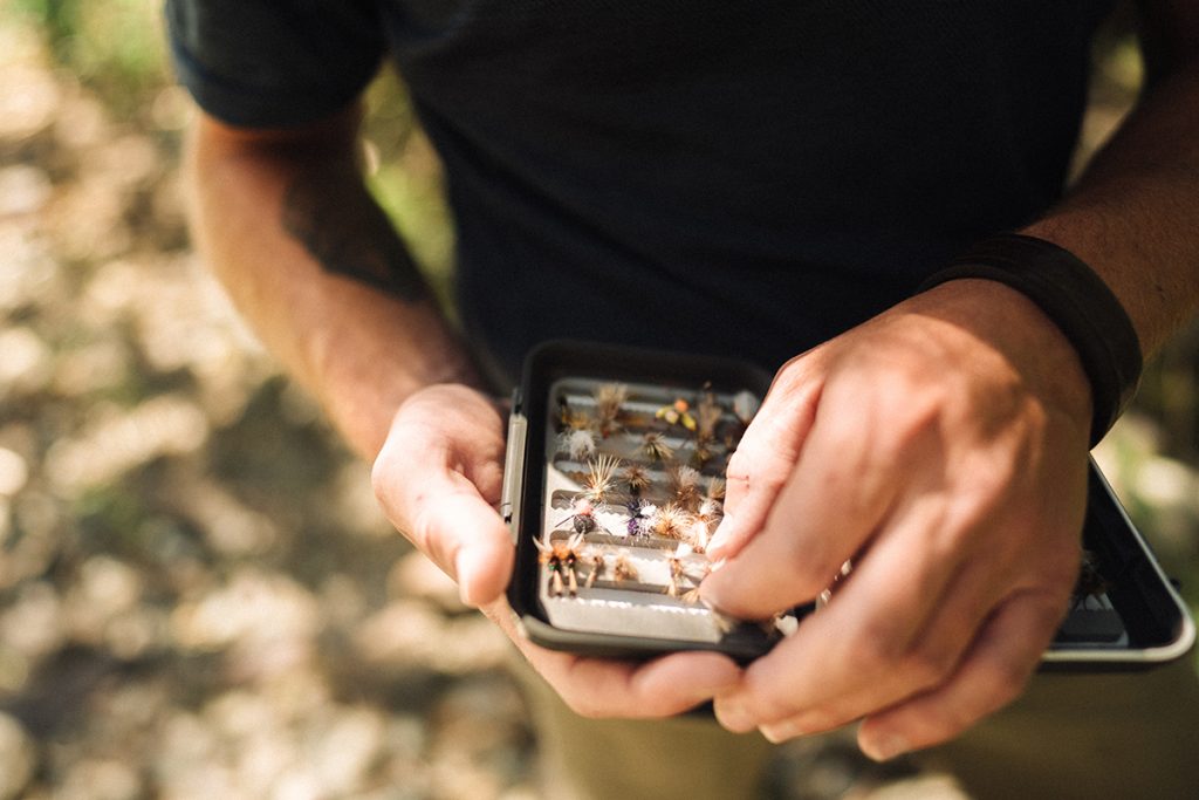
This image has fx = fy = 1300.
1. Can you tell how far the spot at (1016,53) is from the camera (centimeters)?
Looks like 41.6 centimeters.
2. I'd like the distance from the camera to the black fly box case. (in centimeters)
Looks like 38.9 centimeters.
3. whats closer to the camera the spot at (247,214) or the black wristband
The black wristband is closer.
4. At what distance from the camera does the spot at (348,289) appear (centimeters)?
It's about 52.3 centimeters away.
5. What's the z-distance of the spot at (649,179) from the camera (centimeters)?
45.0 centimeters or so.
